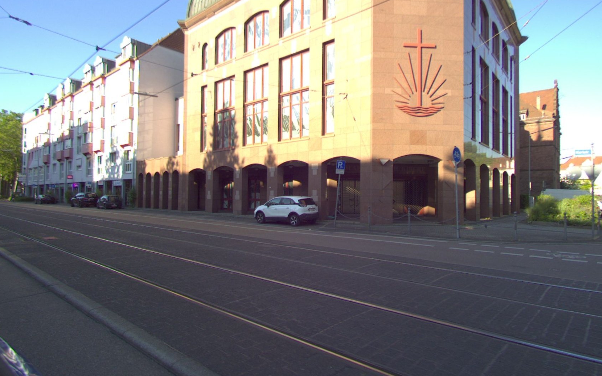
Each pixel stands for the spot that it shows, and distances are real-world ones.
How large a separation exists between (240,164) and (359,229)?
1028cm

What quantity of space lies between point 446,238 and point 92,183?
45.7 metres

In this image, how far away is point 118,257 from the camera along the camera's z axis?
394 inches

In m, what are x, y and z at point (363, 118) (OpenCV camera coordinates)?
(3.34, -3.59, 18.94)

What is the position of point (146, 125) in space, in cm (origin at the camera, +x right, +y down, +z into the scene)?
(-1699, -666, 3881)

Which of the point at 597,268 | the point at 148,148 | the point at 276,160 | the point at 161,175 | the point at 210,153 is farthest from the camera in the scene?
the point at 148,148

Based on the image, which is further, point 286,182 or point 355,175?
point 286,182

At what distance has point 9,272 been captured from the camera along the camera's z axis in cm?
779

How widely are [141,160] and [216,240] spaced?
88.6 ft

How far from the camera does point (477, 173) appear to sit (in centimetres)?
2175

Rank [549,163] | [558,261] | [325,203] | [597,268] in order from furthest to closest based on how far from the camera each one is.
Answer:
[549,163] → [325,203] → [558,261] → [597,268]

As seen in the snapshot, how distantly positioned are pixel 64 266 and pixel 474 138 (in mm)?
21401

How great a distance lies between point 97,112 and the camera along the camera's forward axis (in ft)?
147

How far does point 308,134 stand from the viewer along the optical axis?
70.7 feet

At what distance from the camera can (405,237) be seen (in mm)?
16799

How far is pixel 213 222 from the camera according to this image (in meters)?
27.2

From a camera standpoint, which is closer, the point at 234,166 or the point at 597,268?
the point at 597,268

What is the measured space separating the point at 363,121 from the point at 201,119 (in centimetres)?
1612

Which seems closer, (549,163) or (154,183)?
(154,183)

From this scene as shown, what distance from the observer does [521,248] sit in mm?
13629

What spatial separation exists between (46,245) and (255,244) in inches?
286

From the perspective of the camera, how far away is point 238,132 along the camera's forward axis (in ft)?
85.5

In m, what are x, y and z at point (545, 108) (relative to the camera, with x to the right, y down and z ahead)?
(49.07, -15.55, 71.09)
